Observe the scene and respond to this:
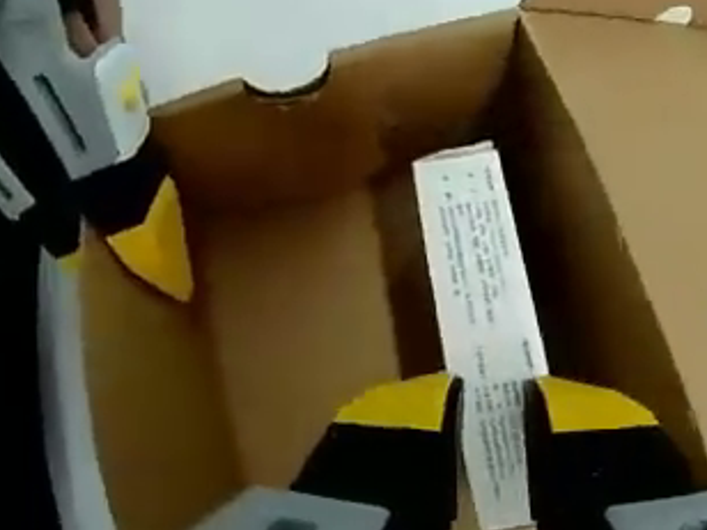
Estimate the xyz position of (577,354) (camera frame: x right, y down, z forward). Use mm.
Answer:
(69, 31, 142)

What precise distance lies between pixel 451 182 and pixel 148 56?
23.6 centimetres

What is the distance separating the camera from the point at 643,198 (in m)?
0.11

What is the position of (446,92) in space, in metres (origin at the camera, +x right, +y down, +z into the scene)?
(0.030, -0.057, 0.151)

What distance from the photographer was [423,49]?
0.13 meters

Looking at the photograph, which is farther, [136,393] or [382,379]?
[382,379]

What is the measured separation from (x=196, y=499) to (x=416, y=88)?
16.6 cm

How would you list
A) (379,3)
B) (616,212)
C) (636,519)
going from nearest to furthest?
1. (636,519)
2. (616,212)
3. (379,3)

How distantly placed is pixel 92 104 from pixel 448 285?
11.1 cm

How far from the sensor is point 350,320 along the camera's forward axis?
200 mm

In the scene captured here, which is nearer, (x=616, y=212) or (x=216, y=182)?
(x=616, y=212)

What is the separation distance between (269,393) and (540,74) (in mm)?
159

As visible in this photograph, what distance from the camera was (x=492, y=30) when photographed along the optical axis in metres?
0.13

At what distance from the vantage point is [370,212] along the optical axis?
20.9 cm

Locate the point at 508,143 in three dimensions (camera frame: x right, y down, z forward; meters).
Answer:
(0.054, -0.043, 0.161)

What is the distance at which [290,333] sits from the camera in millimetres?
203

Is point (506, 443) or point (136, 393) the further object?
point (136, 393)

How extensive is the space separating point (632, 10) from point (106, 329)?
20.6cm

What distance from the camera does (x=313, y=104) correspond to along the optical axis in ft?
0.48

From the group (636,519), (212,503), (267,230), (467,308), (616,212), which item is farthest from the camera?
(267,230)

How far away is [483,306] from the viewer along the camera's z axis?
130mm

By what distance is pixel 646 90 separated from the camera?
0.12 metres

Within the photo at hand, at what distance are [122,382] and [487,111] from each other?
0.521ft
